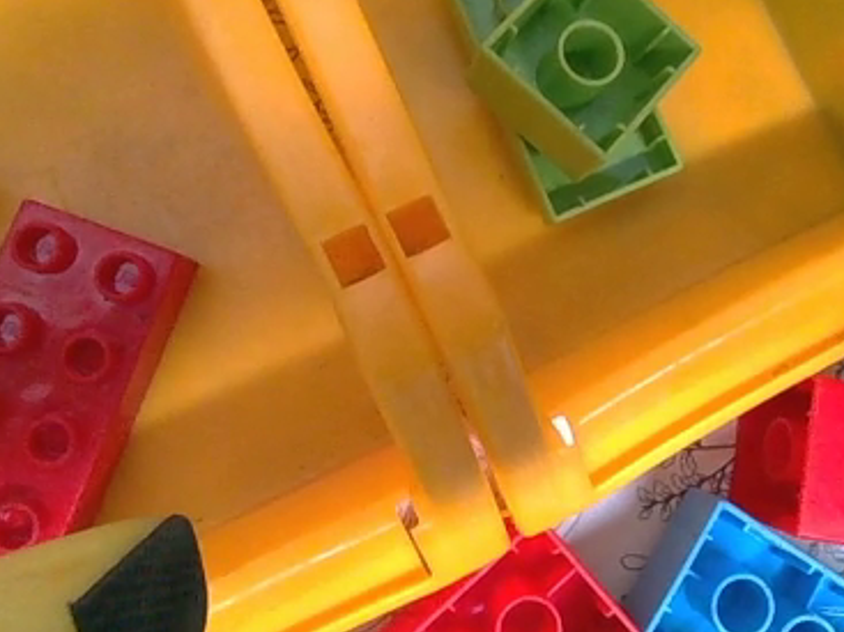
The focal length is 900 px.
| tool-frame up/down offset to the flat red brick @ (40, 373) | down: 25 mm |
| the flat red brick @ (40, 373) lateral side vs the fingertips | left |
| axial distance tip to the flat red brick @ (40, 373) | 68 mm |
